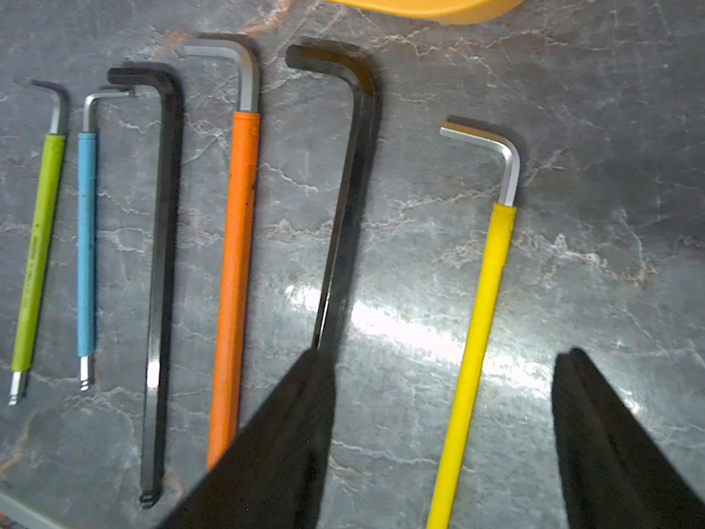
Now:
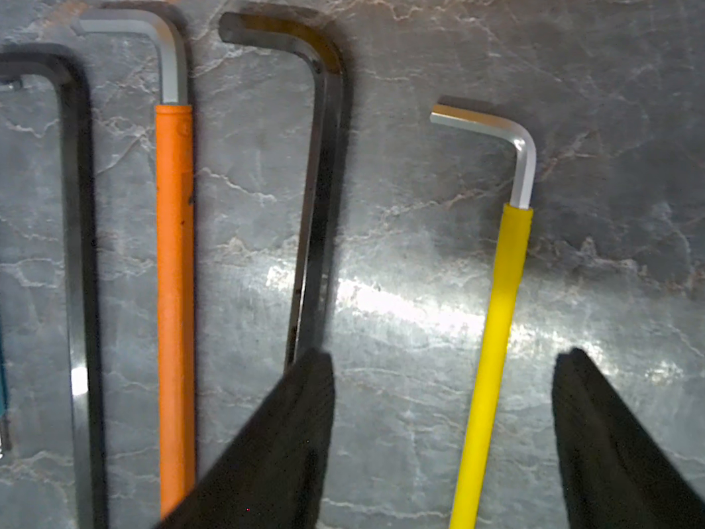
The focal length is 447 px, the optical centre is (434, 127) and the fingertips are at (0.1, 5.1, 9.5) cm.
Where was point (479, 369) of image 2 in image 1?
[469, 337]
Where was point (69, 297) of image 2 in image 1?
[153, 261]
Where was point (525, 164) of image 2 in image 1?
[510, 171]
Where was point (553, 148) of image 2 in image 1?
[535, 161]
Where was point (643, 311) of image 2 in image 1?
[603, 297]
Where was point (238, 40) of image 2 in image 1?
[299, 66]
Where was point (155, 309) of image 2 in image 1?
[218, 274]
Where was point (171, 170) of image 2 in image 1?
[241, 162]
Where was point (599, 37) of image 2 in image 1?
[573, 75]
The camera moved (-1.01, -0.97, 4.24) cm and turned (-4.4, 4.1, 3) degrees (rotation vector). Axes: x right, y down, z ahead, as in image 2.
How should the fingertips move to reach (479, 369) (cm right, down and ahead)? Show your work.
In image 1: (469, 337)
Lens distortion: small
Corrected for the turn = (469, 337) rotated by (4.4, -4.1, -3) degrees = (446, 295)
Disparity in y = 295 - 369 = -74 px
Pixels from centre = 295 - 127 = 168 px
Depth = (focal length × move down - pixels from centre × move ahead) / disparity = (447 × (-0.97) - 168 × 4.24) / (-74) = (-433.59 - 712.32) / (-74) = -1145.91 / (-74) = 15.5 cm
Right of the camera ≈ 1.6 cm
Down from the camera ≈ 7.8 cm
Offset = (right, down, depth) - fingertips = (1.6, 7.8, 15.5) - (0.1, 5.1, 9.5) = (1.5, 2.7, 6.0) cm
Between the fingers? no
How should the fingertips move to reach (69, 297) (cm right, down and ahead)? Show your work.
In image 1: (153, 261)
Lens distortion: small
Corrected for the turn = (153, 261) rotated by (4.4, -4.1, -3) degrees = (120, 245)
Disparity in y = 245 - 297 = -52 px
Pixels from centre = 245 - 127 = 118 px
Depth = (focal length × move down - pixels from centre × move ahead) / disparity = (447 × (-0.97) - 118 × 4.24) / (-52) = (-433.59 - 500.32) / (-52) = -933.91 / (-52) = 18.0 cm
Right of the camera ≈ -14.8 cm
Down from the camera ≈ 6.4 cm
Offset = (right, down, depth) - fingertips = (-14.8, 6.4, 18.0) - (0.1, 5.1, 9.5) = (-14.9, 1.3, 8.5) cm
Between the fingers? no
